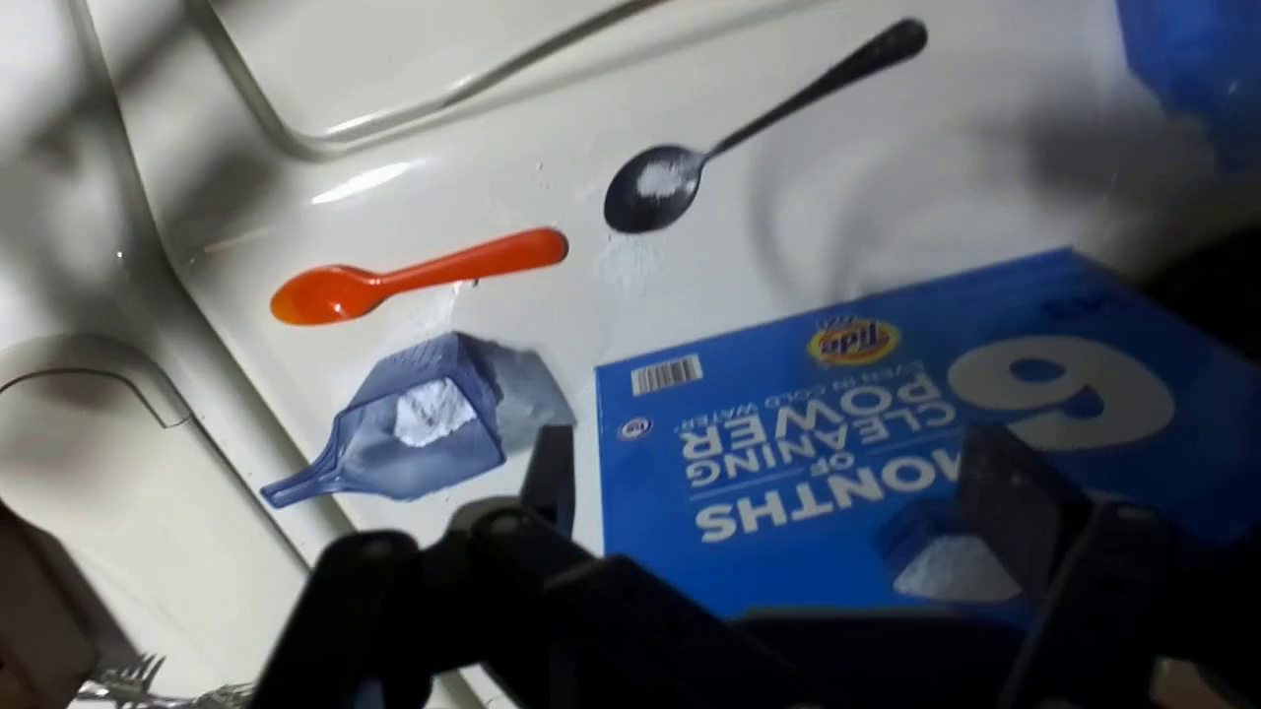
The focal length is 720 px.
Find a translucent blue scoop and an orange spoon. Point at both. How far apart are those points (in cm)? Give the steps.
Translucent blue scoop: pixel (414, 441), depth ≈ 38.4 cm
Orange spoon: pixel (330, 293), depth ≈ 39.8 cm
Difference in the image plane ≈ 9.4 cm
Depth difference = 39.8 - 38.4 = 1.4 cm
Straight-line distance = √(difference in the image plane² + depth difference²) = √(9.4² + 1.4²) = 9.5 cm
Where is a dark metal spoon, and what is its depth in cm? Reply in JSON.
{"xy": [650, 195], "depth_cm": 38.8}
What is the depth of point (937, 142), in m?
0.39
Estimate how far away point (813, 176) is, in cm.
39.0
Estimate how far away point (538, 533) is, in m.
0.11
